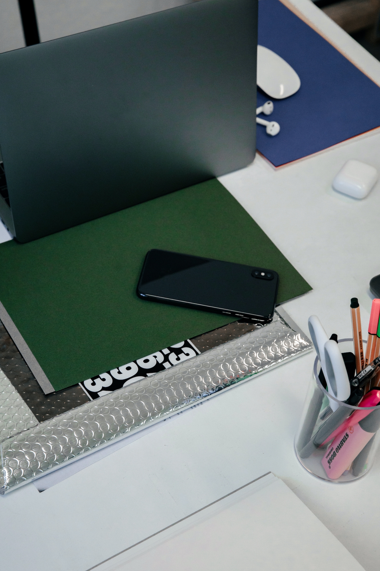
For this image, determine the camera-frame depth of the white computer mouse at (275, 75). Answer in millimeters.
1059 millimeters

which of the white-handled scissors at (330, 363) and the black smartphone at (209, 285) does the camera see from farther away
the black smartphone

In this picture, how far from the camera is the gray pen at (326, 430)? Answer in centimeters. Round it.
71 centimeters

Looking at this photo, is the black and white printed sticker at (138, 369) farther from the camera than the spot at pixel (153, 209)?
no

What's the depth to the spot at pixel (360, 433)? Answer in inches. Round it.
27 inches

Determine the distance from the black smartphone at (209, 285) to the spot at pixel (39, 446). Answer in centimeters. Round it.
24 centimeters

